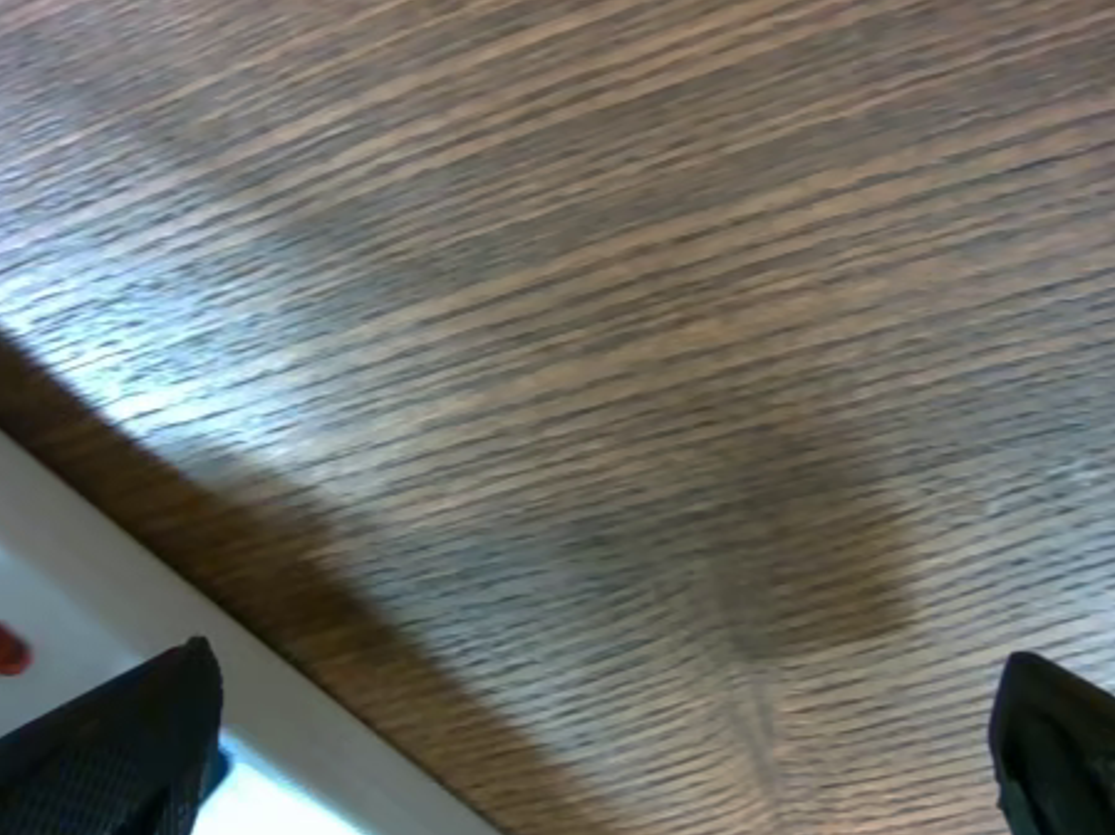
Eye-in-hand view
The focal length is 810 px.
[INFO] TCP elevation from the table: 17mm
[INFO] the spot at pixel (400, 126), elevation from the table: 0mm
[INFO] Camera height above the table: 104mm
